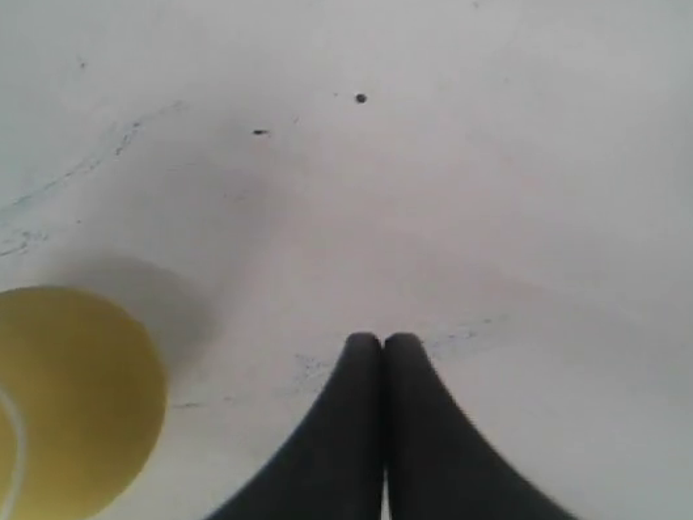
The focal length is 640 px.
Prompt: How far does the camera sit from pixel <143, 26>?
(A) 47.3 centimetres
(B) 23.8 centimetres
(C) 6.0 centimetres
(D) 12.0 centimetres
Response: (B)

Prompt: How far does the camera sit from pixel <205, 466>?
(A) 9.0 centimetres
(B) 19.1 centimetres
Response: (B)

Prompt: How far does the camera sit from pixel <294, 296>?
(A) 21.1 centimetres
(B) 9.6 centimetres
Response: (A)

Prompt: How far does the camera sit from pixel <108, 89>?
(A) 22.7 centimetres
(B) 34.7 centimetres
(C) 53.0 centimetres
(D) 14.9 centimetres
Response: (A)

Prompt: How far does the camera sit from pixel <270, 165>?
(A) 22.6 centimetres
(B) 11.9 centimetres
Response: (A)

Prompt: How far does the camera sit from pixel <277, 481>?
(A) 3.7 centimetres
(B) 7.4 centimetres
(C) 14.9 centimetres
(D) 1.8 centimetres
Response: (B)

